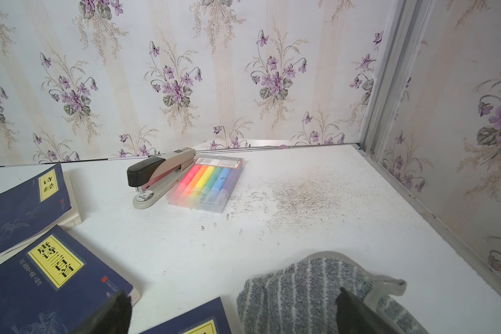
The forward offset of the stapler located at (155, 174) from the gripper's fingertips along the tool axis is 256 mm.
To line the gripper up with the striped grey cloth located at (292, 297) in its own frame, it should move 55 mm to the right and 66 mm down.
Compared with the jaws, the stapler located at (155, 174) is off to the left.
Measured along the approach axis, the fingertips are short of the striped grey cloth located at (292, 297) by 52 mm.
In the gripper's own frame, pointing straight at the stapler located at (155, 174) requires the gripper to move down.
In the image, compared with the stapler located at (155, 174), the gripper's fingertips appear lower.
